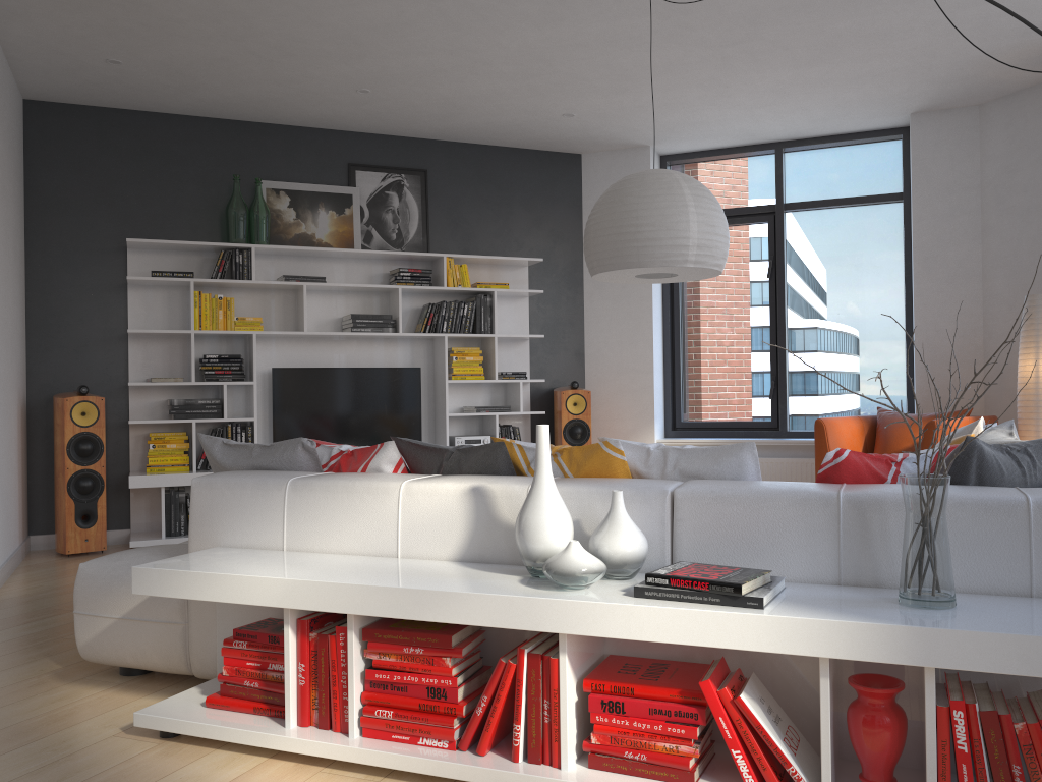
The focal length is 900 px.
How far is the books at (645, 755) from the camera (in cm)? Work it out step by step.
Endpoints: (582, 750), (699, 761)
Physical size ≈ 28.6 cm
Apparent size = sqrt((699 - 582)^2 + (761 - 750)^2) = 118 px
Depth = focal length * physical size / apparent size = 900 * 28.6 / 118 = 218.1 cm
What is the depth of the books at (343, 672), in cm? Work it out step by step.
Endpoints: (341, 624), (343, 734)
Physical size ≈ 30.4 cm
Apparent size = sqrt((343 - 341)^2 + (734 - 624)^2) = 110 px
Depth = focal length * physical size / apparent size = 900 * 30.4 / 110 = 248.7 cm
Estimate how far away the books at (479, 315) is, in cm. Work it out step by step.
Endpoints: (482, 293), (481, 333)
Physical size ≈ 31.8 cm
Apparent size = sqrt((482 - 481)^2 + (333 - 293)^2) = 40 px
Depth = focal length * physical size / apparent size = 900 * 31.8 / 40 = 715.5 cm
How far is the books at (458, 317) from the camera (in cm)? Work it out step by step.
Endpoints: (460, 300), (456, 333)
Physical size ≈ 25.4 cm
Apparent size = sqrt((460 - 456)^2 + (333 - 300)^2) = 33 px
Depth = focal length * physical size / apparent size = 900 * 25.4 / 33 = 692.7 cm
